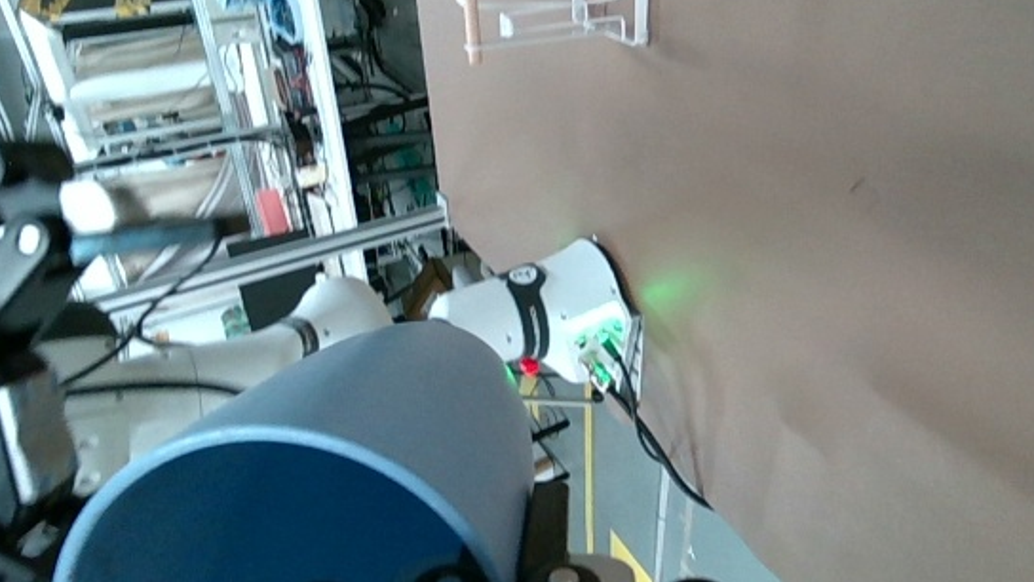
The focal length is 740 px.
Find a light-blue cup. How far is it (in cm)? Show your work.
Location: (375, 463)
Endpoints: (84, 509), (524, 511)
Apparent span = sqrt((524 - 84)**2 + (511 - 509)**2) = 440 px
Physical span ~ 7.6 cm
Depth = focal length * physical span / apparent span = 740 * 7.6 / 440 = 12.8 cm
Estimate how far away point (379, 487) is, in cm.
20.7
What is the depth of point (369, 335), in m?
0.18
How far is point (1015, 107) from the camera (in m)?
0.48
